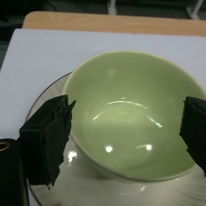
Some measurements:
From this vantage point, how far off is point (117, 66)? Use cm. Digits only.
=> 18.5
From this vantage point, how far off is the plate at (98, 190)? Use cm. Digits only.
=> 16.4
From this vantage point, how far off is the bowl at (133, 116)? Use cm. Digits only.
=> 21.3
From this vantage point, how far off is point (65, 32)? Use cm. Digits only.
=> 30.9
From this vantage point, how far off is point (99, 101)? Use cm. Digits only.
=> 20.0
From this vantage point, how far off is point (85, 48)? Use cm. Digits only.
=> 28.9
